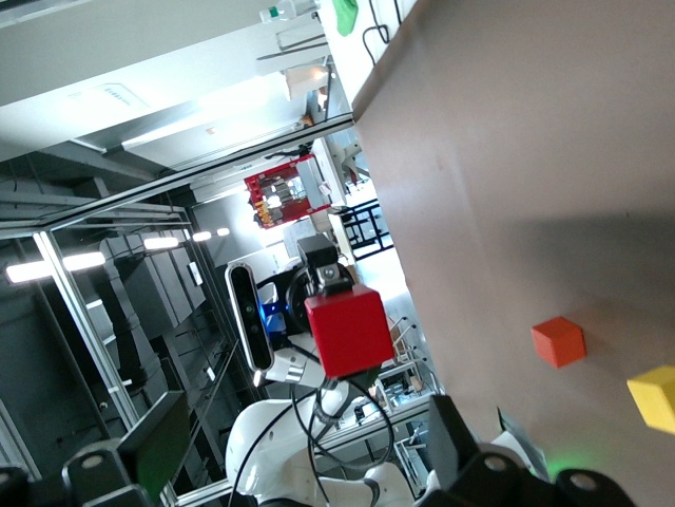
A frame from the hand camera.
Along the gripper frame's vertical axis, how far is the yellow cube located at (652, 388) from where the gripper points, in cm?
10.1 cm down.
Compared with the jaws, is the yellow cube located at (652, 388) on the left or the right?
Right.
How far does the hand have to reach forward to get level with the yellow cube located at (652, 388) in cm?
About 22.9 cm.
